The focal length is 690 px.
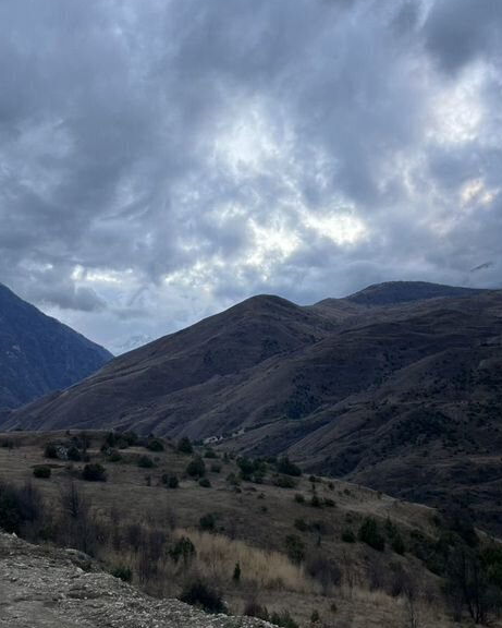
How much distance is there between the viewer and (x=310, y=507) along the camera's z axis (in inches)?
1597

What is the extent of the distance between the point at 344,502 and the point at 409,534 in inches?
286

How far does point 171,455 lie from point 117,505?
18.8 meters

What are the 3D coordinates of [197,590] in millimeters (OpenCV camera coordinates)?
(-1301, 6746, 16791)

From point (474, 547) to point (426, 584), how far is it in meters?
11.8

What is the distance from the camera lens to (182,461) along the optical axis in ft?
163

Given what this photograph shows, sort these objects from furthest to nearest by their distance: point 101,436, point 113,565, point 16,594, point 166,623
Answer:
point 101,436 → point 113,565 → point 16,594 → point 166,623

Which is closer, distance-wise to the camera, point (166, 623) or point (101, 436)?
point (166, 623)

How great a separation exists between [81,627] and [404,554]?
25.8m

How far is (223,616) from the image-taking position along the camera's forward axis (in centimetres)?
1241

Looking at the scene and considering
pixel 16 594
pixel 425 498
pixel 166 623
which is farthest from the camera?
pixel 425 498

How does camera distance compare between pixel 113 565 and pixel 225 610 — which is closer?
pixel 225 610

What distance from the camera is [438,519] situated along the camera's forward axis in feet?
151

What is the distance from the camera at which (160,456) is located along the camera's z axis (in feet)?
165

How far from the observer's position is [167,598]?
52.0 ft

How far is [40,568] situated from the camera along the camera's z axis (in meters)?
17.4

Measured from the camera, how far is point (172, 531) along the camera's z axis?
93.7ft

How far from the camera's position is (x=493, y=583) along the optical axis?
2989 centimetres

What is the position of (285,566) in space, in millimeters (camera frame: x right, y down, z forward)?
(1252, 9146, 24955)

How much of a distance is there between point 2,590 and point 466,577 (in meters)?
18.7

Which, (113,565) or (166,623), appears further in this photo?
(113,565)

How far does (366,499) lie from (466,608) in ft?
82.2

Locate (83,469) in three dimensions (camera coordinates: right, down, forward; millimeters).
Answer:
(-9986, 9314, 41072)
